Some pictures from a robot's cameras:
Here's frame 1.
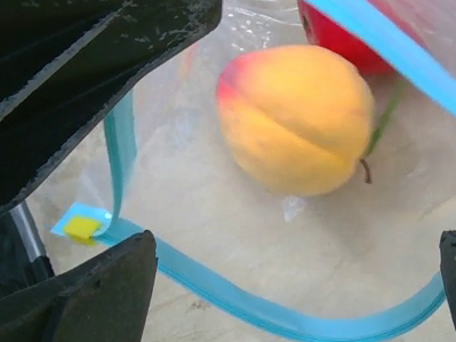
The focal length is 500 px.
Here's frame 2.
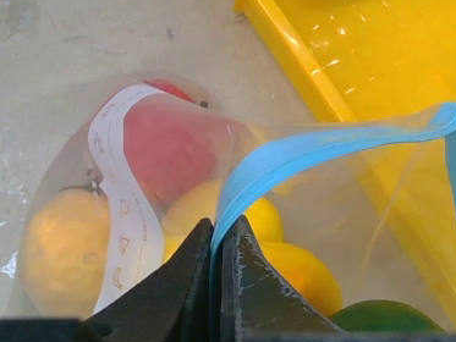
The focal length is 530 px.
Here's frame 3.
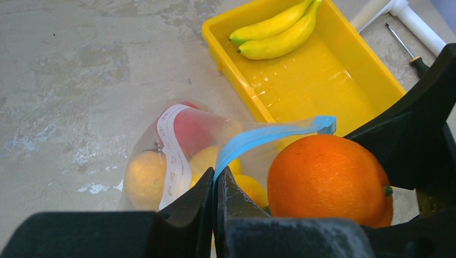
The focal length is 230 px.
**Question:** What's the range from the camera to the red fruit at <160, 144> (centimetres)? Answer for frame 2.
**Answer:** 31.5 centimeters.

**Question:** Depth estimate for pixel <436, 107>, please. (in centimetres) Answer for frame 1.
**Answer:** 27.4 centimeters.

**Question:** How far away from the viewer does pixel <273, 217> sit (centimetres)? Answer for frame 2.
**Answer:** 31.9 centimeters.

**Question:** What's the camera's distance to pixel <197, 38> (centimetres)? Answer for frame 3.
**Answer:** 42.0 centimeters.

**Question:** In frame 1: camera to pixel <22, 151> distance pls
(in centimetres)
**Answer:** 11.7 centimeters.

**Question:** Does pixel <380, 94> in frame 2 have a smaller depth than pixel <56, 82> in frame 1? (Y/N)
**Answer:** N.

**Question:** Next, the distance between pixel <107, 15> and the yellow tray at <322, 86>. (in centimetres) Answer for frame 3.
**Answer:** 40.9 centimeters.

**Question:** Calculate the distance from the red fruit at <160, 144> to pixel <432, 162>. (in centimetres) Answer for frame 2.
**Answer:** 20.8 centimeters.

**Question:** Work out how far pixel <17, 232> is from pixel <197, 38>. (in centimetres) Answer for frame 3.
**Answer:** 43.0 centimeters.

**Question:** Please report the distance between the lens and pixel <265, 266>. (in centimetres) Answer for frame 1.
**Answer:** 30.8 centimeters.

